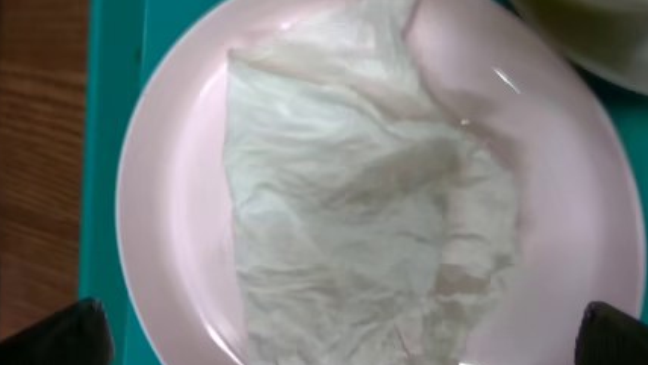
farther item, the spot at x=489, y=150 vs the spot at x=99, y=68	spot at x=99, y=68
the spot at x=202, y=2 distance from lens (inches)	7.8
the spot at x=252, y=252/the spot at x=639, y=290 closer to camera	spot at x=639, y=290
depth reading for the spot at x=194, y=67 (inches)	7.1
